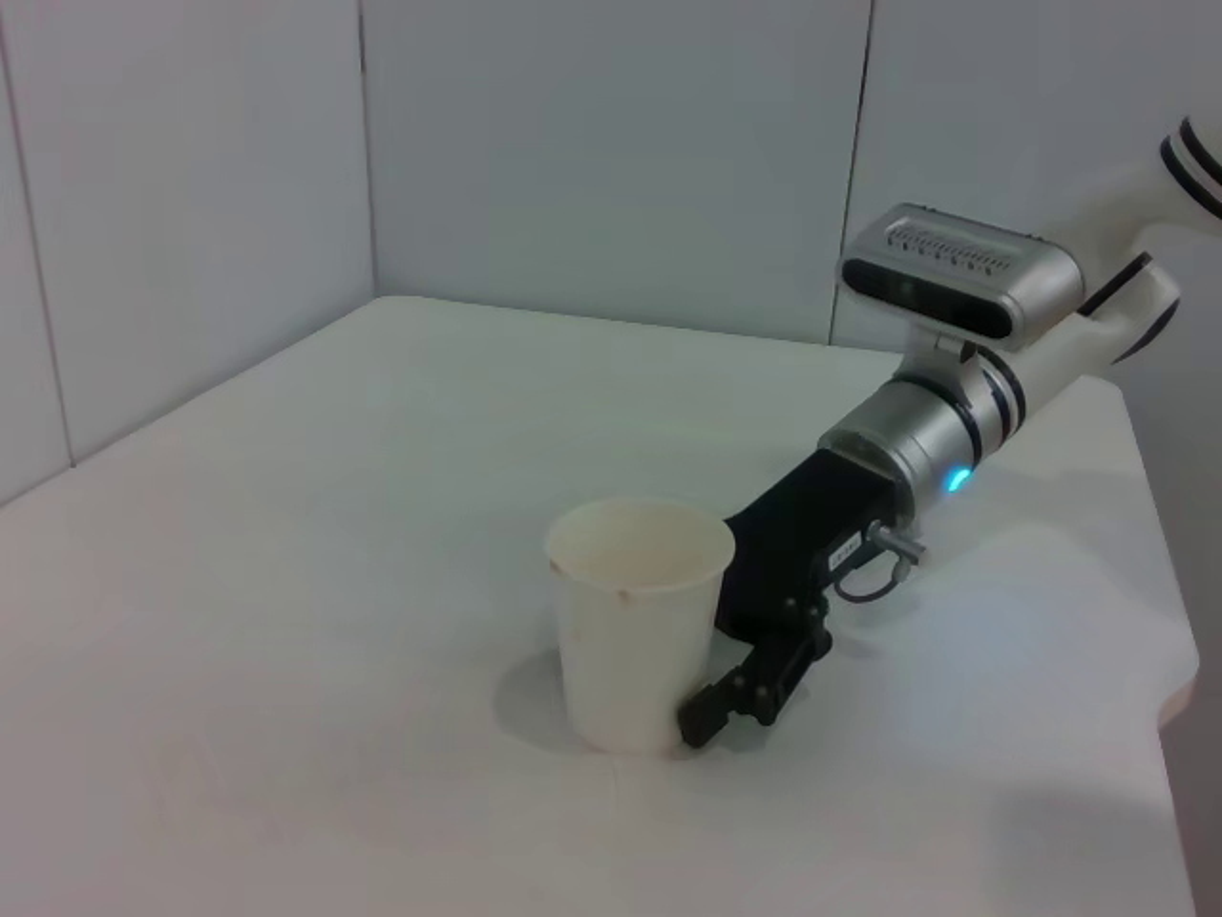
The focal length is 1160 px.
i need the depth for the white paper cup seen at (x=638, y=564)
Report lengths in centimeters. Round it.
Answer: 45 centimeters.
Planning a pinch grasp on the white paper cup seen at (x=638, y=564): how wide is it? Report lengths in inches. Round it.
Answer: 2 inches.
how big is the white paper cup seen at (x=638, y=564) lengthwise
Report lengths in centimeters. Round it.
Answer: 10 centimeters.
